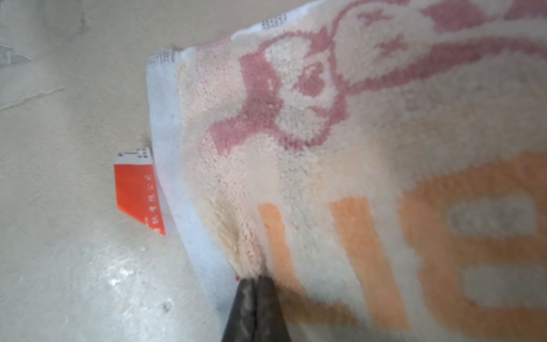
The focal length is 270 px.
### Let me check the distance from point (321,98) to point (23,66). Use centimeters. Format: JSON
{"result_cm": 14.7}

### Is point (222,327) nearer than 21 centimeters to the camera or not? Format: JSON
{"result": true}

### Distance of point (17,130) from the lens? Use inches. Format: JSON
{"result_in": 4.7}

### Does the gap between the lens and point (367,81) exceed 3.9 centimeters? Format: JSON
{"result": true}

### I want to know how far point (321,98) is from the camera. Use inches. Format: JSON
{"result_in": 3.4}

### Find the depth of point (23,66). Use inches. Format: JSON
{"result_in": 4.9}

